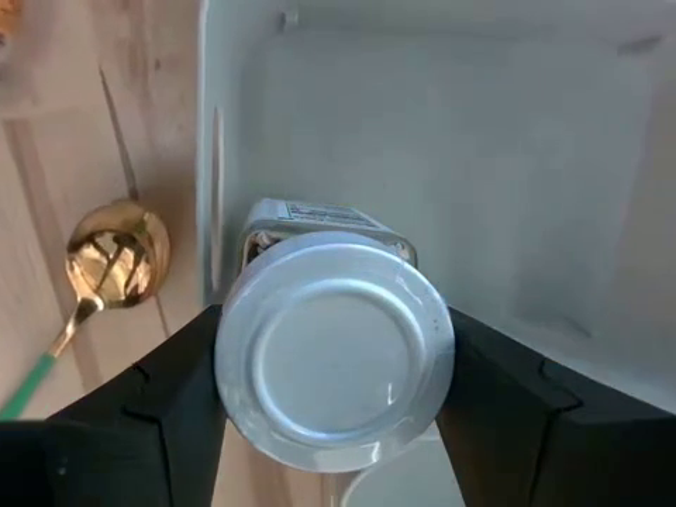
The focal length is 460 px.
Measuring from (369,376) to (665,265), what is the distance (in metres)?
0.178

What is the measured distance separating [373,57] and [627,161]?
0.411 feet

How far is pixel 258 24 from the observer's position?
17.7 centimetres

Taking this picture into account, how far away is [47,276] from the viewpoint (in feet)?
0.627

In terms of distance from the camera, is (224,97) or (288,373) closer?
(288,373)

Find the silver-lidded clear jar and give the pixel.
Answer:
[334, 369]

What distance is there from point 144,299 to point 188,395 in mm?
131

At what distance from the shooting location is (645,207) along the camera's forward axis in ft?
0.706

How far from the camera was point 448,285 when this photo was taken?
8.78 inches

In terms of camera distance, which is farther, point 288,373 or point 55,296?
point 55,296

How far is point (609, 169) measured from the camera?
0.720 ft

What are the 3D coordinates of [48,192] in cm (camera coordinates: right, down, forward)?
(-12.3, -2.6, 18.2)

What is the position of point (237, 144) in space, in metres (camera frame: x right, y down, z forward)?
(-0.043, -0.046, 0.190)

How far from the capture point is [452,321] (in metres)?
0.094

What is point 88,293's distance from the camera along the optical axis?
175 millimetres

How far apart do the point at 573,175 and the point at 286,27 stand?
0.143 metres

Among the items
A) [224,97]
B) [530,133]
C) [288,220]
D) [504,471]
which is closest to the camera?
[504,471]

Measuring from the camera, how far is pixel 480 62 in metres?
0.198
